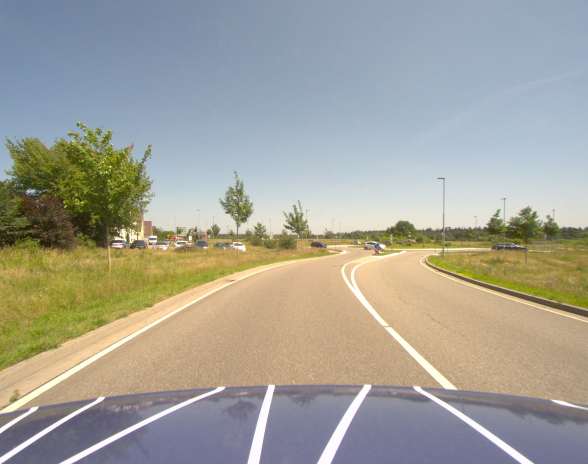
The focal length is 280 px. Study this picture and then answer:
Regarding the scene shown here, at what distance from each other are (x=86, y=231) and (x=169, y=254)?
41.4 feet

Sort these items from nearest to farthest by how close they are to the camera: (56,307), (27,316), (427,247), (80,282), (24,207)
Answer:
(27,316)
(56,307)
(80,282)
(24,207)
(427,247)

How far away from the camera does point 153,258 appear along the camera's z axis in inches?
842

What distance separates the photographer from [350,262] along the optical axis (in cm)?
2473

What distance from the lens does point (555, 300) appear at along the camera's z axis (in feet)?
29.3

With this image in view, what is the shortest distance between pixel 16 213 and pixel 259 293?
18927 mm

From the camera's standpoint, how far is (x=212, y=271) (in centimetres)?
1493

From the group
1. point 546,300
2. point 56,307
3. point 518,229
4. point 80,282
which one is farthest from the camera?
point 518,229

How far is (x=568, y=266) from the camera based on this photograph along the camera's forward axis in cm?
2304

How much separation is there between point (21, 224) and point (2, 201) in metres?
2.73

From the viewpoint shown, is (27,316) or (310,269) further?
(310,269)

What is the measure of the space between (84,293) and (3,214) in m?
16.9

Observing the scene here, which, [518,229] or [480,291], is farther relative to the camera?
[518,229]

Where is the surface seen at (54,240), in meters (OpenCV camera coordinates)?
(-18.59, 0.67, 20.46)

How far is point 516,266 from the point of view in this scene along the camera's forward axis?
71.9 ft

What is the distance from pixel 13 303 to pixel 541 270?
88.1 ft

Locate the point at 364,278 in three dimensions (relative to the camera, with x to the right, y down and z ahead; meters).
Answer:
(3.18, 2.17, 13.32)

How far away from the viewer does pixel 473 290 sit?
37.2 ft

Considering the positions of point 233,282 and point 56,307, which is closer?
point 56,307

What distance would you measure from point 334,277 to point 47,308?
34.9ft

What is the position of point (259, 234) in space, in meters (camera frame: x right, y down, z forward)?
(-8.71, 0.59, 67.64)

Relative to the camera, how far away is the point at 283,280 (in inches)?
483

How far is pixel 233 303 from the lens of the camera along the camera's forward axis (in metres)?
7.59
